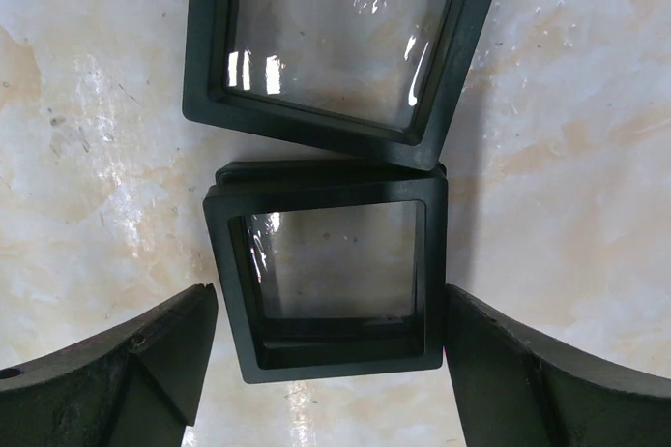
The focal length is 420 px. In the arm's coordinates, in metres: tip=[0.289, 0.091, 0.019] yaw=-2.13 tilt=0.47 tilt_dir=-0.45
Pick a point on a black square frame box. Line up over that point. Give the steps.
Black square frame box: at (335, 271)
Where the gripper would land: (324, 284)
Offset right in the image ≈ 0.003 m
Offset up in the image ≈ 0.006 m
Image right, in the arm's axes = (cos(yaw), sin(yaw)) = (cos(-2.13), sin(-2.13)) = (-0.531, -0.848)
Image up, in the arm's axes = (-sin(yaw), cos(yaw)) = (0.848, -0.531)
Move = offset right × image right + offset up × image up = 0.003 × (-0.531, -0.848) + 0.006 × (0.848, -0.531) = (0.003, -0.006) m
Goal = tip + move = (0.289, 0.091) + (0.003, -0.006) = (0.292, 0.085) m
Distance to move = √(0.003² + (-0.006)²) = 0.007 m
Lined up already (within 0.02 m)? 0.007 < 0.02, so yes
